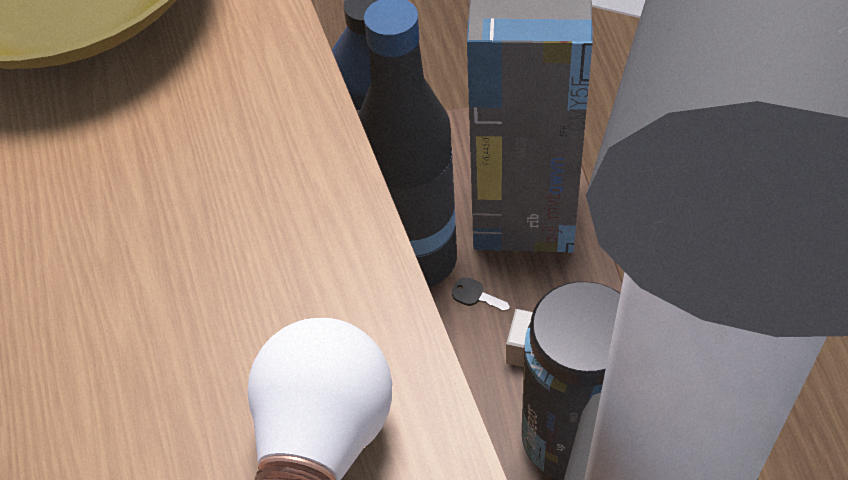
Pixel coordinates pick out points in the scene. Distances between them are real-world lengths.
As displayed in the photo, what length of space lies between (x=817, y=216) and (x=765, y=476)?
1.413 metres

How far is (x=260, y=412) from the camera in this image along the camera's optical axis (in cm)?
35.8

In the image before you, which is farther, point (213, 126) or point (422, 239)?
point (422, 239)

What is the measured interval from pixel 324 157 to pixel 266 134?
2.8cm

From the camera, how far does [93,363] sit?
0.412 meters

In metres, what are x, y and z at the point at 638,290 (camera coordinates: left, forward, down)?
(-0.063, 0.333, 0.015)

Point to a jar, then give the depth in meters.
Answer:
(564, 368), 0.604 meters

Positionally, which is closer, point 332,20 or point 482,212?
point 482,212

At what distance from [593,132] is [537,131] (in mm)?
1258

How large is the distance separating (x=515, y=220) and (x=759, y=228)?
535mm

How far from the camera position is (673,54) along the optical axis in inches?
9.74

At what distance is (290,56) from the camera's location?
49.9 centimetres

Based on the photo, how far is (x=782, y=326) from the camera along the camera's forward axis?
279mm

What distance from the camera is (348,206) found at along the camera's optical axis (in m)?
0.449

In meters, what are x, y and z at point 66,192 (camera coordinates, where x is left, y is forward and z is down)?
(0.144, 0.461, -0.019)

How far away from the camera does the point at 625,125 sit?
0.810 ft

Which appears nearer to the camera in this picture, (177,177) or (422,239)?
(177,177)

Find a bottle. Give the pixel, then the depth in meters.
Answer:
(410, 136), 0.681 meters

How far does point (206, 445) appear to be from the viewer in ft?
1.282
